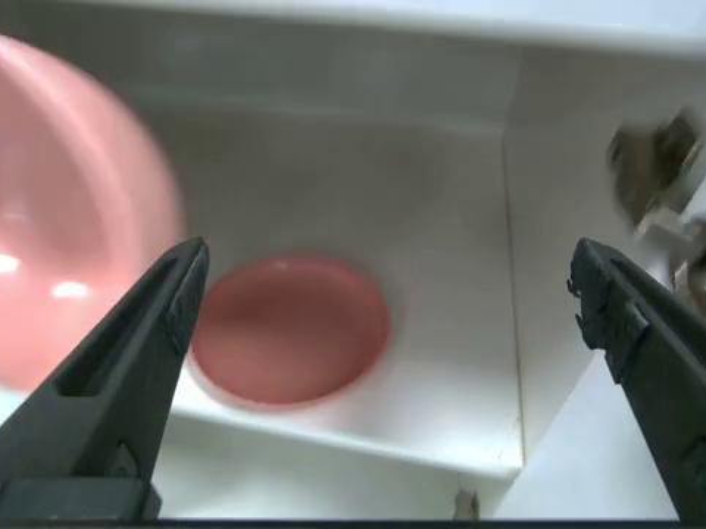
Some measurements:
Between the spot at pixel (399,274) and the spot at pixel (500,163), the greater distance from the camera belongs to the spot at pixel (500,163).
The camera sees the spot at pixel (592,281) at a depth of 0.109 m.
The image puts the spot at pixel (375,137) at a depth of 0.613 m.
The 3D distance between the spot at pixel (592,281) and the spot at pixel (500,163) comes to 0.490 m.
